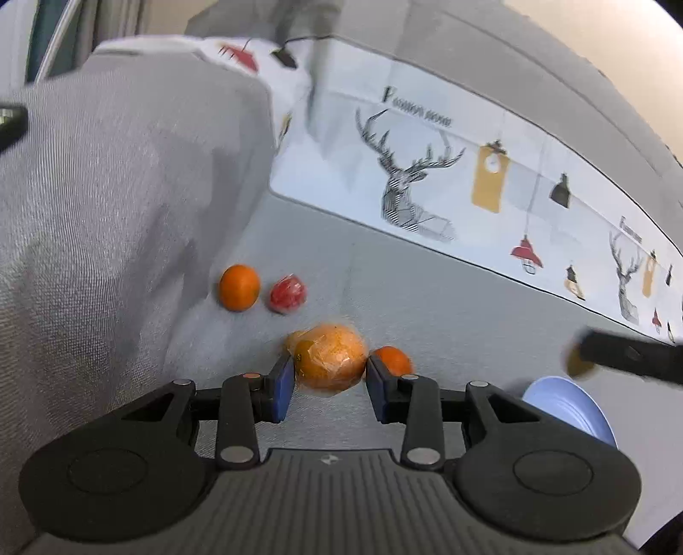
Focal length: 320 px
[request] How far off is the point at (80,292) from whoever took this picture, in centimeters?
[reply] About 9.0 cm
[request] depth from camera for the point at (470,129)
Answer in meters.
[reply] About 0.455 m
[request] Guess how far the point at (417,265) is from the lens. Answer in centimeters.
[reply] About 38.0 cm
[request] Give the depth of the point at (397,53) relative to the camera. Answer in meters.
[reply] About 0.402 m
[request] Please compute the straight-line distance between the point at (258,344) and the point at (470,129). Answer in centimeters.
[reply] About 47.4 cm
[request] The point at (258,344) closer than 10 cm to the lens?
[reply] No
